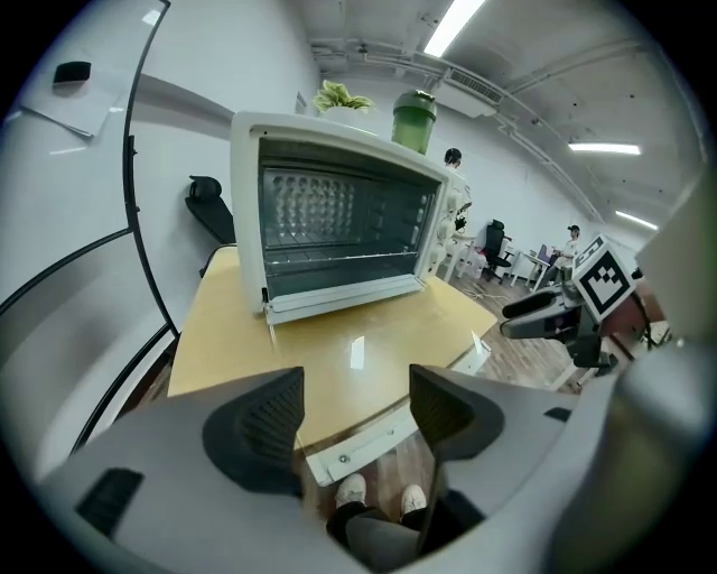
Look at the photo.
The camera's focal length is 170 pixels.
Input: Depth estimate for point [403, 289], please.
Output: Somewhere near 345 mm.
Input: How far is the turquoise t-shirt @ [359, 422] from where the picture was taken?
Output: I can't spot any turquoise t-shirt.
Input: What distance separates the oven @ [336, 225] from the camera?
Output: Close to 484 mm.
